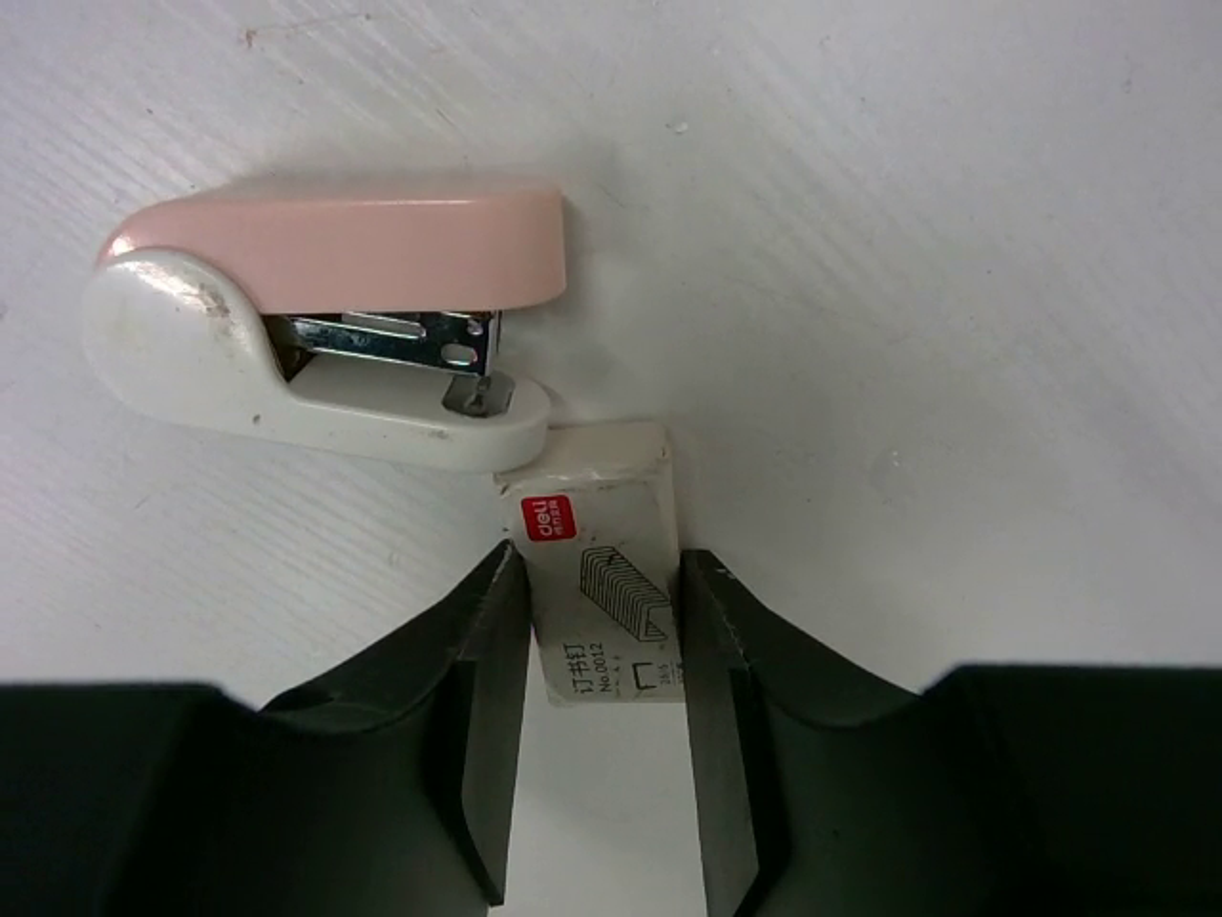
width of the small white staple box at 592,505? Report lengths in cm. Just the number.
2.6

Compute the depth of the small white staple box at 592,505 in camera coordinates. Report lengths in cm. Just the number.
12.7

